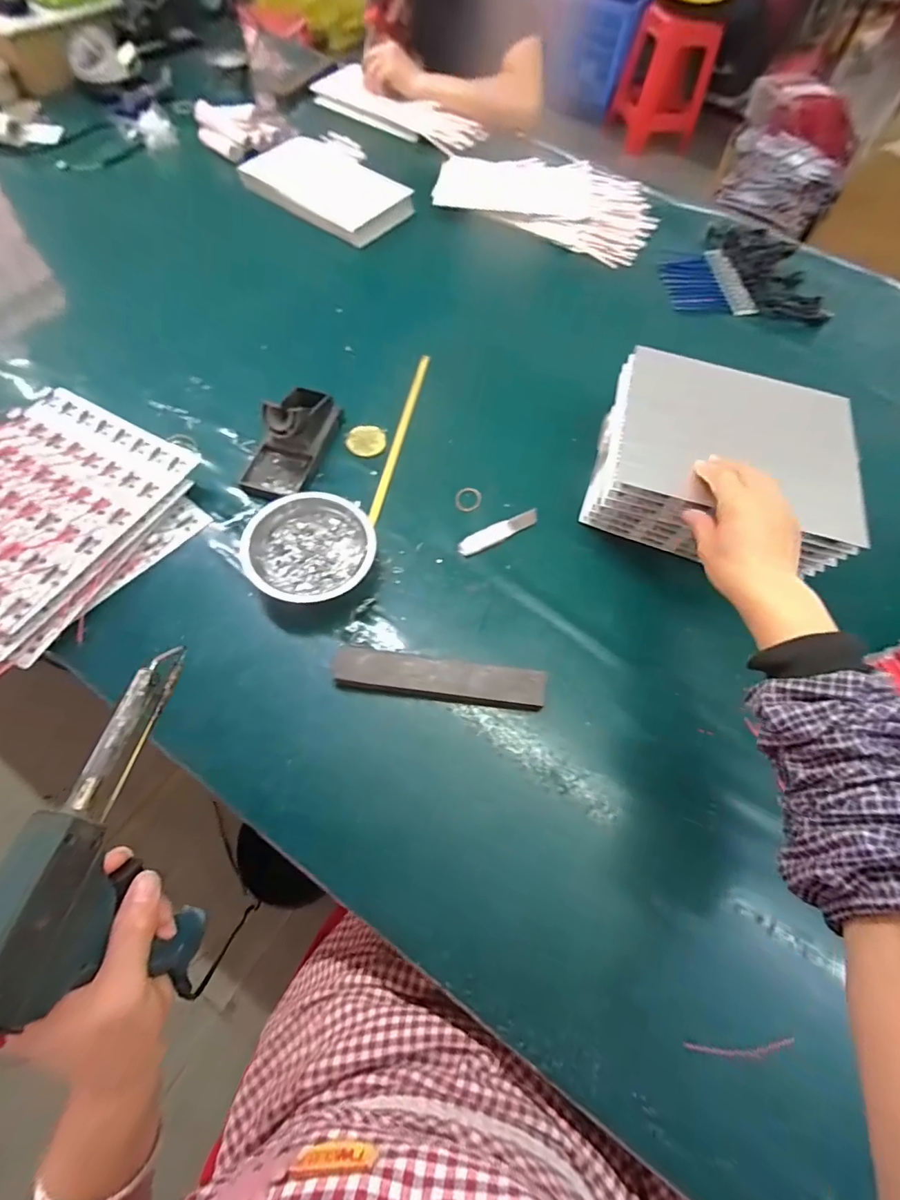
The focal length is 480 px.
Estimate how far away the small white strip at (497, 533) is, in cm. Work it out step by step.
Edge pixels: (458, 552), (537, 514)
True size ≈ 10.1 cm
Size in the image = √((537 − 458)² + (552 − 514)²) = 88 px
Depth = focal length × true size / size in the image = 480 × 10.1 / 88 = 55.1 cm
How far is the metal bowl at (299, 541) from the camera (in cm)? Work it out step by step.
Edge pixels: (239, 547), (376, 547)
True size ≈ 14.5 cm
Size in the image = 376 − 239 = 137 px
Depth = focal length × true size / size in the image = 480 × 14.5 / 137 = 50.8 cm
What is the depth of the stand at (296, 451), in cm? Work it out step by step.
Edge pixels: (304, 388), (269, 501)
True size ≈ 13.8 cm
Size in the image = √((304 − 269)² + (501 − 388)²) = 118 px
Depth = focal length × true size / size in the image = 480 × 13.8 / 118 = 56.1 cm
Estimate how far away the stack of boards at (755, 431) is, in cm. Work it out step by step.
Edge pixels: (599, 436), (864, 502)
True size ≈ 30.2 cm
Size in the image = √((864 − 599)² + (502 − 436)²) = 273 px
Depth = focal length × true size / size in the image = 480 × 30.2 / 273 = 53.1 cm
